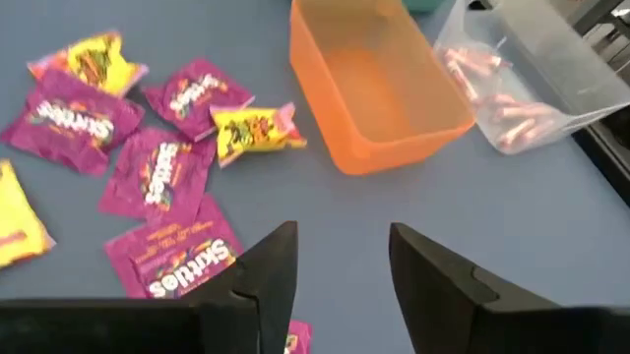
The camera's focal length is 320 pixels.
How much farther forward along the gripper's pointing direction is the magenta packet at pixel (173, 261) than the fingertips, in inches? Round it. Approx. 4 inches.
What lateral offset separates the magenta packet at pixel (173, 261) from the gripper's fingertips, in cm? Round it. Should be 11 centimetres to the left.
